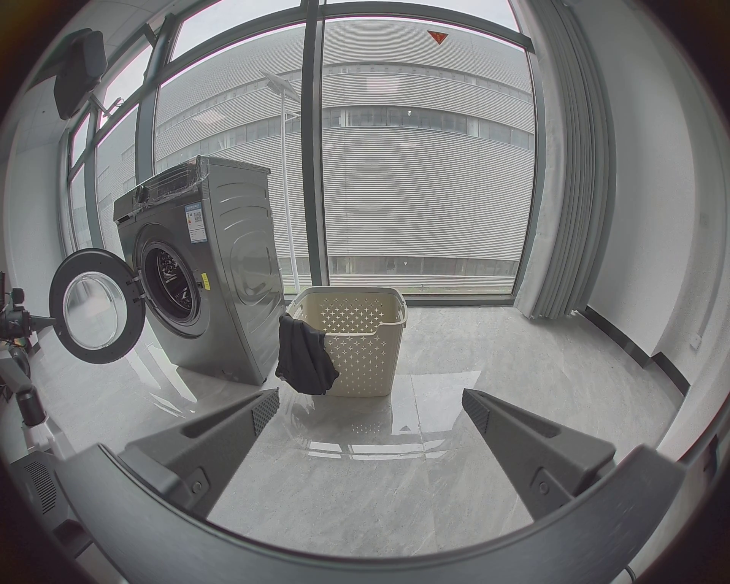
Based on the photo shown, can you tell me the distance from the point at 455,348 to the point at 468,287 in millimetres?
610

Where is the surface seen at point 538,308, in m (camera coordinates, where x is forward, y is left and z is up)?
(1.047, -1.153, -0.116)

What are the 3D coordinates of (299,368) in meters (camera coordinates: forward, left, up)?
(0.554, 0.200, -0.234)

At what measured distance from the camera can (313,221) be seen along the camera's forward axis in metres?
1.032

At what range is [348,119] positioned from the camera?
35.58 inches

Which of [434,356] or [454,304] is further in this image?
[454,304]

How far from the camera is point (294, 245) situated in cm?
119.8

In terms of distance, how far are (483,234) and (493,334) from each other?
65.9cm

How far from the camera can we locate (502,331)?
40.78 inches

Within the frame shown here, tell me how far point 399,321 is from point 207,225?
67.0 centimetres

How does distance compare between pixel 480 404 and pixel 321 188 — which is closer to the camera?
pixel 480 404

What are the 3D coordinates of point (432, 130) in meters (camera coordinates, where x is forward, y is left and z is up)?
(0.915, -0.390, 0.940)

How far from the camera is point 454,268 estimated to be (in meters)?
1.300

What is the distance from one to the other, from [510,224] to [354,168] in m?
1.109

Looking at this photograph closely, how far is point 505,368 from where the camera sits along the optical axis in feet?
2.531

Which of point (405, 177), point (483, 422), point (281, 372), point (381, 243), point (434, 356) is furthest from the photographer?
point (381, 243)

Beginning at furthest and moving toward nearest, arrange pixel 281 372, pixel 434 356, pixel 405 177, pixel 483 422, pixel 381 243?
pixel 381 243 > pixel 405 177 > pixel 434 356 > pixel 281 372 > pixel 483 422

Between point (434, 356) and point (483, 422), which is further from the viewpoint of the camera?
point (434, 356)

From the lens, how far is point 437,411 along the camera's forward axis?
623 millimetres

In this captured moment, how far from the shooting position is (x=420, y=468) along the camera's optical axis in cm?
44.4

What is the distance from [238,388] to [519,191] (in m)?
1.942

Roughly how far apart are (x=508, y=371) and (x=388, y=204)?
1107mm

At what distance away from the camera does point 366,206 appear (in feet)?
3.727
